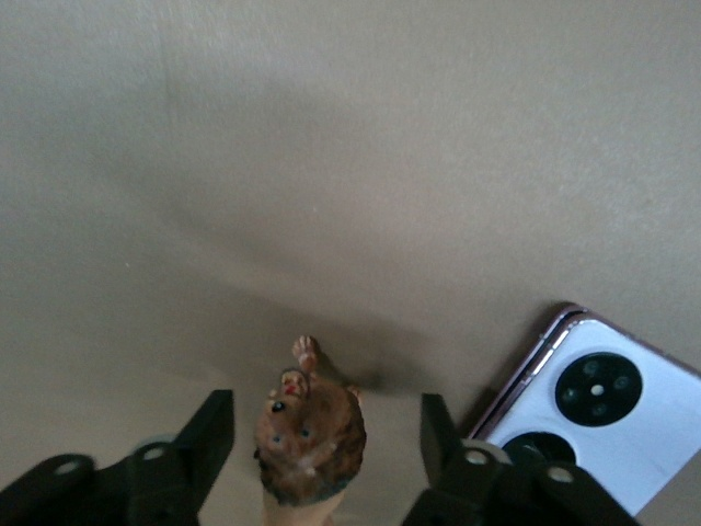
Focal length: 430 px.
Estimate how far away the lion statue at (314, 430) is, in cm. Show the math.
Real span ≈ 3.3 cm
Endpoints: (255, 430), (365, 430)
Apparent span = 365 − 255 = 110 px
Depth = focal length × real span ÷ apparent span = 430 × 3.3 ÷ 110 = 12.9 cm
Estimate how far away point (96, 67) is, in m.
0.151
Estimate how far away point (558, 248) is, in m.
0.157
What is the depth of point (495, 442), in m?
0.171
